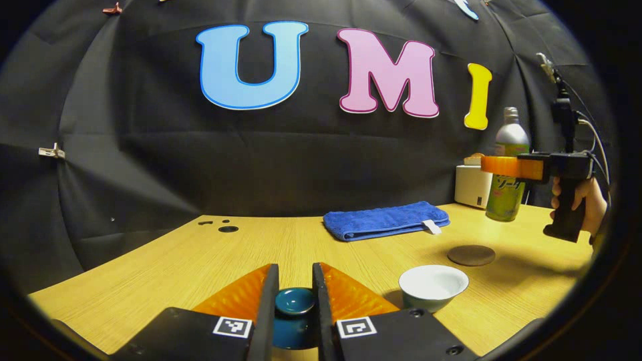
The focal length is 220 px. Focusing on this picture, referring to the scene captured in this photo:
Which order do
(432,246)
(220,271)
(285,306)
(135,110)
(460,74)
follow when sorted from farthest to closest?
(460,74), (135,110), (432,246), (220,271), (285,306)

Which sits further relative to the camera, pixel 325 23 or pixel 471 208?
pixel 471 208

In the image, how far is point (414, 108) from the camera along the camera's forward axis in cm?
61.9

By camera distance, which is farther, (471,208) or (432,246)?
(471,208)

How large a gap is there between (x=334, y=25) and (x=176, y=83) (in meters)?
0.520

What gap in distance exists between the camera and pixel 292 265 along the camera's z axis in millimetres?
335

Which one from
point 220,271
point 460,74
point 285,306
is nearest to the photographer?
point 285,306

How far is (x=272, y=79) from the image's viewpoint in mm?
510

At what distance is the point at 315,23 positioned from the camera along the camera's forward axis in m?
0.483

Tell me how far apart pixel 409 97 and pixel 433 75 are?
0.161 metres

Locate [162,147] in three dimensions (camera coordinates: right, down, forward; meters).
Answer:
(-0.461, -0.104, 0.495)

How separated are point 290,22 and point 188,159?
0.566m

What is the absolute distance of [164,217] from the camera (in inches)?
21.00

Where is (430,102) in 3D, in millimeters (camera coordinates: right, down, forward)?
(386, -293, 621)

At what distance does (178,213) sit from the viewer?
56.6cm

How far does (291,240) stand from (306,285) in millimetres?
199

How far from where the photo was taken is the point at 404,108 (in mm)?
614

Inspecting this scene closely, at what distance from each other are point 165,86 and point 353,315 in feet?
2.281

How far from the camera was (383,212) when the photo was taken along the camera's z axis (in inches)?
24.42

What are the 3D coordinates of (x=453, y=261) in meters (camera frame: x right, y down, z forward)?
(0.234, 0.161, 0.296)

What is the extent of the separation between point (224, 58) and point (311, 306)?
0.641 m

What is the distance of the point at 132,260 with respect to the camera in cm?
23.5

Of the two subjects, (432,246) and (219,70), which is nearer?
(432,246)
